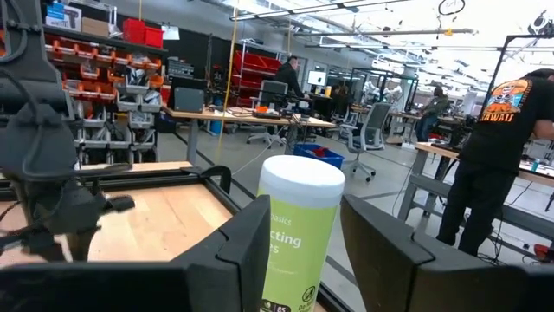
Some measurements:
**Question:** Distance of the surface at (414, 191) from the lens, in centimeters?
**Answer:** The surface at (414, 191) sits about 248.2 centimeters away.

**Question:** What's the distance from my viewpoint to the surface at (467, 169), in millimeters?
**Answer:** 1832 millimeters.

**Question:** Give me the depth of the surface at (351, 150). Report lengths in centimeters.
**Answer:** That's 369.8 centimeters.

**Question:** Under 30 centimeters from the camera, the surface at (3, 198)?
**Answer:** no

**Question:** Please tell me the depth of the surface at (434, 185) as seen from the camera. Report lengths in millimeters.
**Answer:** Maybe 2311 millimeters.

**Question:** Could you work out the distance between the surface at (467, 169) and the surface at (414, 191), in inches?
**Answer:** Close to 27.2 inches.

